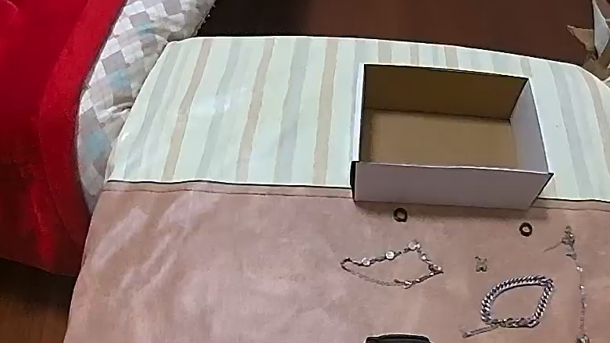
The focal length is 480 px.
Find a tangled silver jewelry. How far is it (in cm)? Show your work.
Pixel: (544, 284)
Opposite edges: (504, 280), (511, 328)
Size in the image = sqrt((511 - 504)^2 + (328 - 280)^2) = 49 px
Actual size: about 4.5 cm
Distance from the camera = focal length * actual size / size in the image = 480 * 4.5 / 49 = 44.1 cm
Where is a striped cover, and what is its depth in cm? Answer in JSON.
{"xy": [226, 107], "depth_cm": 51.4}
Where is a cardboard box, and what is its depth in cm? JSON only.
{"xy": [435, 135], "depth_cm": 50.0}
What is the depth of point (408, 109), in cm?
51.0
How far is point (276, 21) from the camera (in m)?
1.211
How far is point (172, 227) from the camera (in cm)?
44.7
